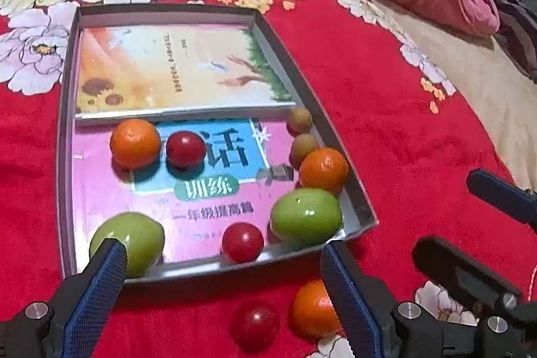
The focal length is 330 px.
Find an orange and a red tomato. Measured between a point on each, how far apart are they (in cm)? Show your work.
Orange: pixel (134, 141), depth: about 22.9 cm
Red tomato: pixel (243, 241), depth: about 20.7 cm
Gap across the image: about 10.2 cm
Depth gap = 22.9 - 20.7 = 2.2 cm
Total distance = sqrt(gap across the image^2 + depth gap^2) = sqrt(10.2^2 + 2.2^2) = 10.4 cm
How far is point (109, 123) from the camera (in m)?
0.260
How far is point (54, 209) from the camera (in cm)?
21.3
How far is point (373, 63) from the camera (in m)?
0.403
